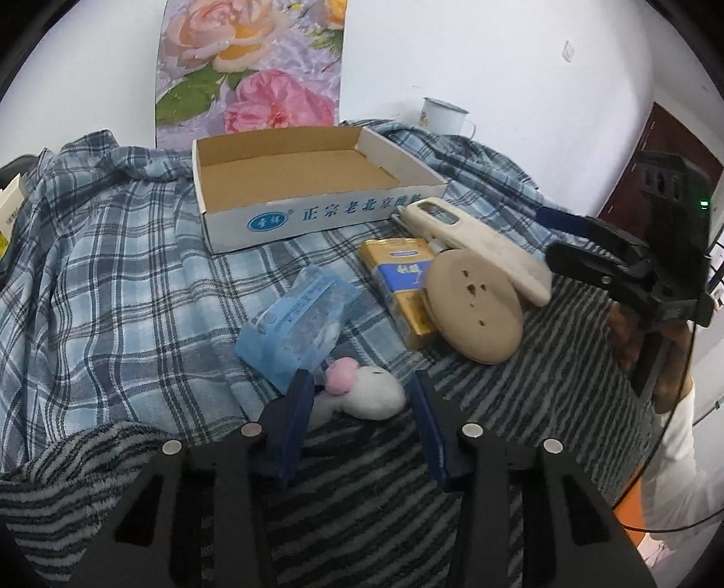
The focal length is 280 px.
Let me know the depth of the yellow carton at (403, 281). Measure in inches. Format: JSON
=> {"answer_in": 7}
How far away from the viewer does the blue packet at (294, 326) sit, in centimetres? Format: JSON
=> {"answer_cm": 13}
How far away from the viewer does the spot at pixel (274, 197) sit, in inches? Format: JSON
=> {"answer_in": 10}
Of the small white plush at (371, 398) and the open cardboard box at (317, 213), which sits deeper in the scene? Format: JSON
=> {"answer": "open cardboard box"}
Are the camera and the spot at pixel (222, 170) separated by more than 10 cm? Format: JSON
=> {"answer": true}
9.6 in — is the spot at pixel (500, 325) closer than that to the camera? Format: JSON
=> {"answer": true}
